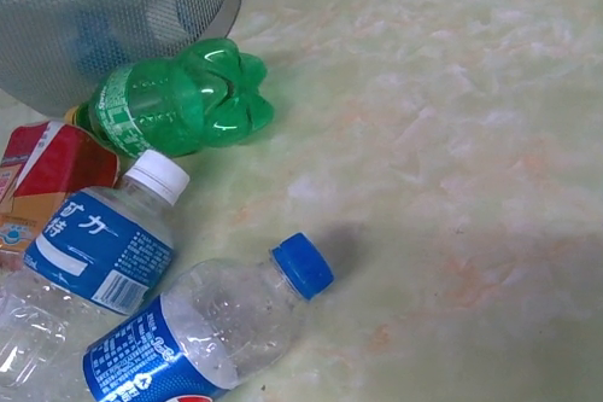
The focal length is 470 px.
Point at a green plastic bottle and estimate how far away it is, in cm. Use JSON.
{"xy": [173, 102], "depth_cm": 27.4}
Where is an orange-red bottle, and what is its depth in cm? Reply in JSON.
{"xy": [28, 180], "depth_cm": 28.2}
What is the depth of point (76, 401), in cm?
19.5
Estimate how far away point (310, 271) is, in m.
0.217
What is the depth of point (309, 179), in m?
0.284
